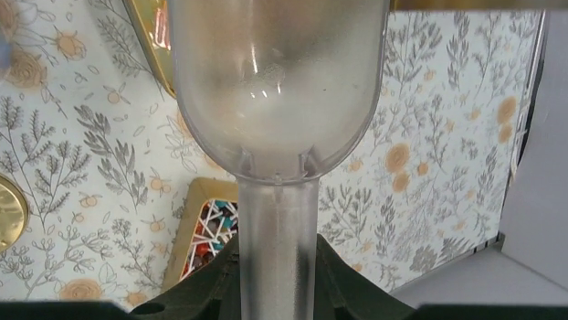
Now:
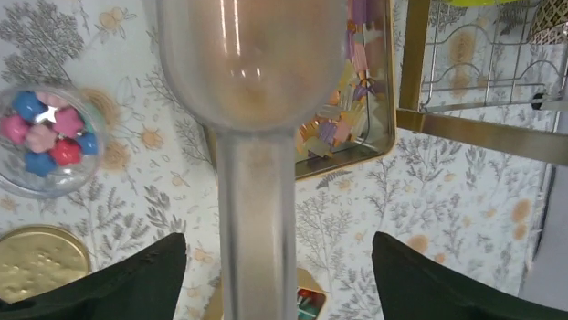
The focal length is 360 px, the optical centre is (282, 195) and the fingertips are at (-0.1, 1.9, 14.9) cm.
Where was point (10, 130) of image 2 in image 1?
out of view
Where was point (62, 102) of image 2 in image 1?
out of view
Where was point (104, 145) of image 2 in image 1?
[8, 55]
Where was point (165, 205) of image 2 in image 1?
[105, 128]
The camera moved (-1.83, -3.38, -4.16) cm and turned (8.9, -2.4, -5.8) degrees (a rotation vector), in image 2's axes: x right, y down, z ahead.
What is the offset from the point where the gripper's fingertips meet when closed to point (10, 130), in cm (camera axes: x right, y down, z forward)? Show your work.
Same point in image 1: out of view, so can't triangulate
Estimated depth ~ 28.2 cm
Right of the camera ~ -21.6 cm
Down from the camera ~ -5.2 cm
From the fingertips = (right, down, depth) - fingertips = (-21.6, -5.2, 28.2) - (-0.1, 1.9, 14.9) = (-21.5, -7.1, 13.3) cm
Between the fingers? no
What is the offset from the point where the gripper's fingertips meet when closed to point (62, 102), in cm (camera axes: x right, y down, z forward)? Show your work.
Same point in image 1: out of view, so can't triangulate
Estimated depth ~ 28.8 cm
Right of the camera ~ -17.8 cm
Down from the camera ~ -7.5 cm
From the fingertips = (right, down, depth) - fingertips = (-17.8, -7.5, 28.8) - (-0.1, 1.9, 14.9) = (-17.7, -9.4, 13.9) cm
Between the fingers? no
